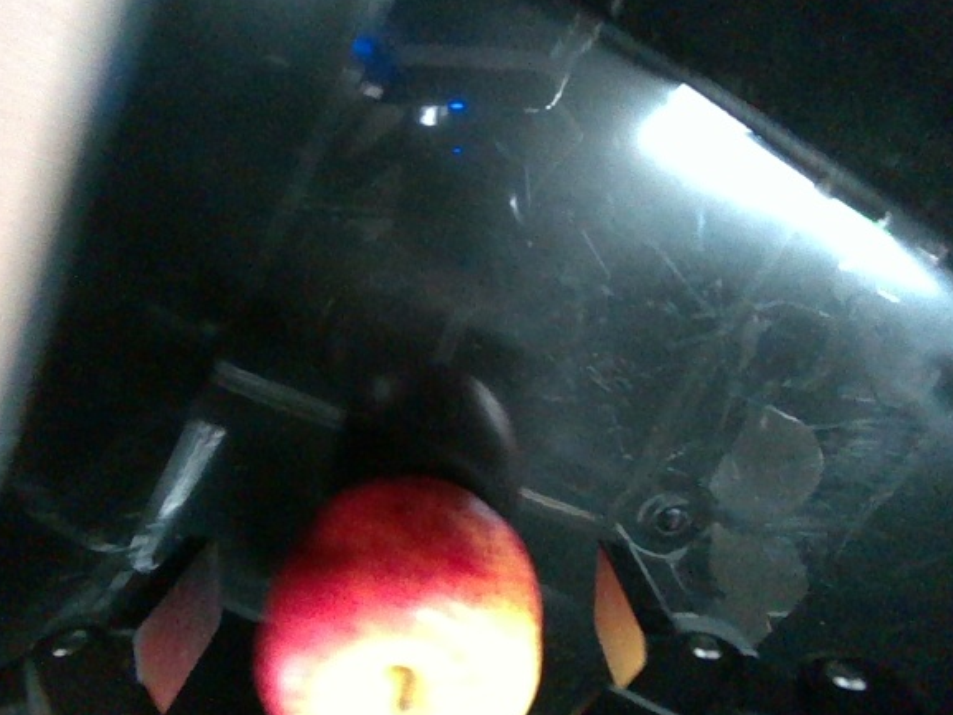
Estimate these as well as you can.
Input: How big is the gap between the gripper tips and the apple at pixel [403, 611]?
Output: Approximately 3.0 centimeters.
